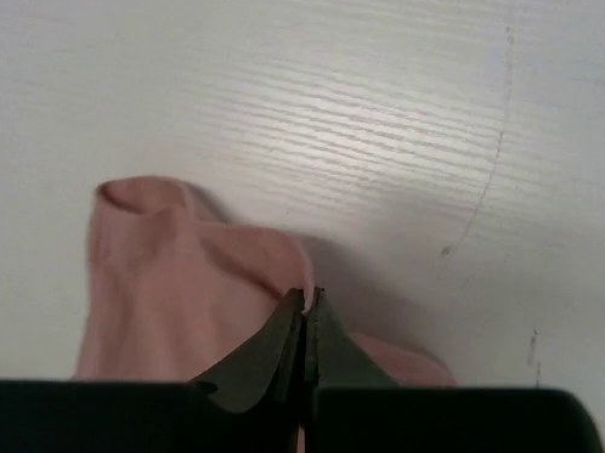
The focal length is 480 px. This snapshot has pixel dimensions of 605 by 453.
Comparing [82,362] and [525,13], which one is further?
[82,362]

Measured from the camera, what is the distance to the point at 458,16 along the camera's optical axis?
0.181m

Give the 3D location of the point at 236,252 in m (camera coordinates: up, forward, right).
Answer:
(-0.010, 0.194, -0.027)

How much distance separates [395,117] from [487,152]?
0.126 ft

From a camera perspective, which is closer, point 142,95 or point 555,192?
point 555,192

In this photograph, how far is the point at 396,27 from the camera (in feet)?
0.611

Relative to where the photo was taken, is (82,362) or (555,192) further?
(82,362)

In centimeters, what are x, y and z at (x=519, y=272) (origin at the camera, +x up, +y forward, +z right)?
(-1.8, 18.2, 8.6)

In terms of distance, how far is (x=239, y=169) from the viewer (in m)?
0.203

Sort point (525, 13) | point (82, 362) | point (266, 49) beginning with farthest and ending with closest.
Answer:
point (82, 362) > point (266, 49) > point (525, 13)

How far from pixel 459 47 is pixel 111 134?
15.1 cm

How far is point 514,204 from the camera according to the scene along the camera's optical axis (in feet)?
0.593

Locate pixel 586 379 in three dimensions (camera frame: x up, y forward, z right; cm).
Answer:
(-6.1, 17.9, 11.3)

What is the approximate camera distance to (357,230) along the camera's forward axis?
194 mm

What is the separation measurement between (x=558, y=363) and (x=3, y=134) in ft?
0.859

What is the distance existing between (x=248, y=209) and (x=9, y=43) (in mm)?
133

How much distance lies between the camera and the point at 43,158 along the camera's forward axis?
0.222 m

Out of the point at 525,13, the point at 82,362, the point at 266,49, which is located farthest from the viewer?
the point at 82,362

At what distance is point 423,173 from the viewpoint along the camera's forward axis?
187 millimetres

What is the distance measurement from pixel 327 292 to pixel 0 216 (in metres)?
0.158

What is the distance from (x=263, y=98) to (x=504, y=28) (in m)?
0.098

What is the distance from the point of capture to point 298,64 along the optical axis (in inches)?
7.68

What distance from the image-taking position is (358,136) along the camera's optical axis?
19.2cm
